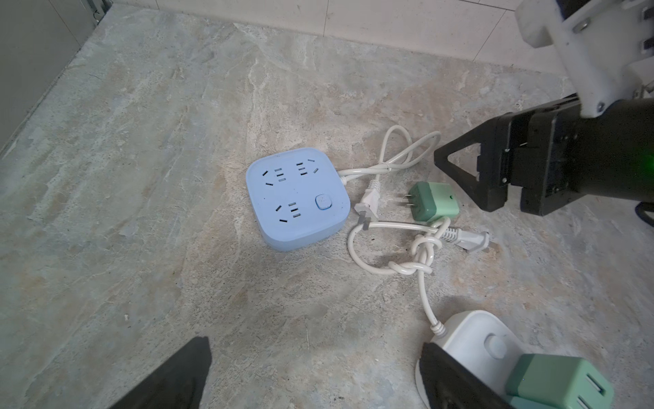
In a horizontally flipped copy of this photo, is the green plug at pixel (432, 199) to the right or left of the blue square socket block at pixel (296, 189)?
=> Left.
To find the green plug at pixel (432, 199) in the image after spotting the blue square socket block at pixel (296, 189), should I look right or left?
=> Right.
